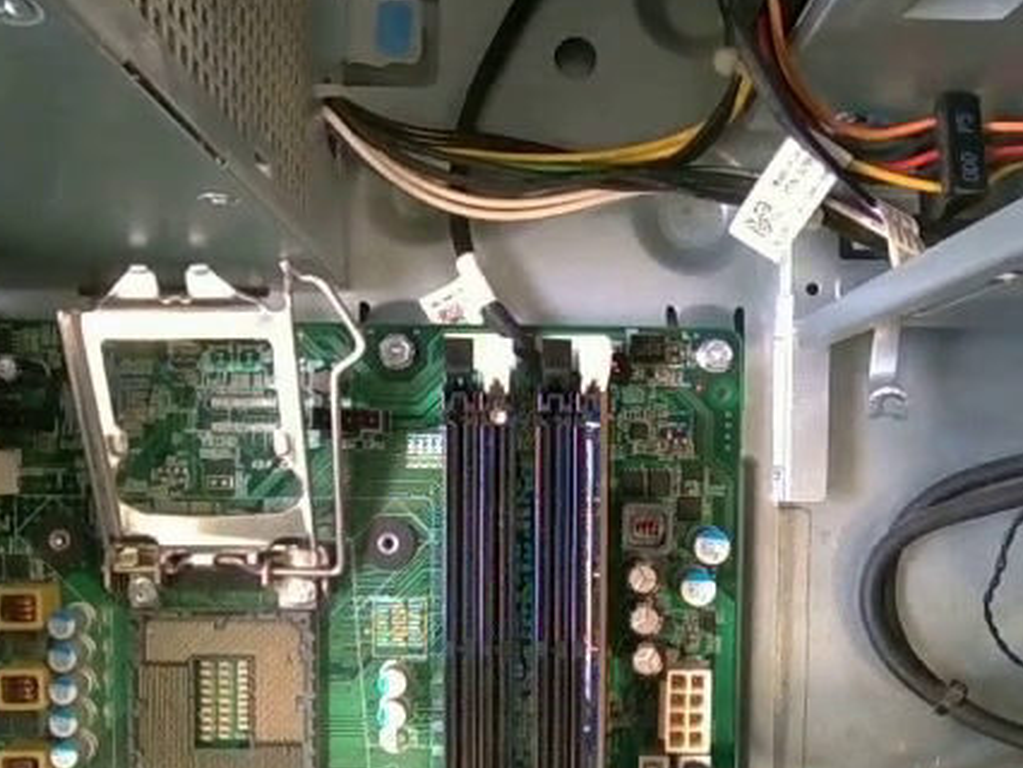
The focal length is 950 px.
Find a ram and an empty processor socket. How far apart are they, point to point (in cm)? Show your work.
Ram: pixel (591, 582), depth: about 20.3 cm
Empty processor socket: pixel (219, 687), depth: about 21.7 cm
Offset across the image: about 8.8 cm
Depth offset = 21.7 - 20.3 = 1.4 cm
Straight-line distance = sqrt(offset across the image^2 + depth offset^2) = sqrt(8.8^2 + 1.4^2) = 8.9 cm
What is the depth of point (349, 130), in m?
0.200
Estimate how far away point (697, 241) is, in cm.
22.7
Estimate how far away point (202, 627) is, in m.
0.215
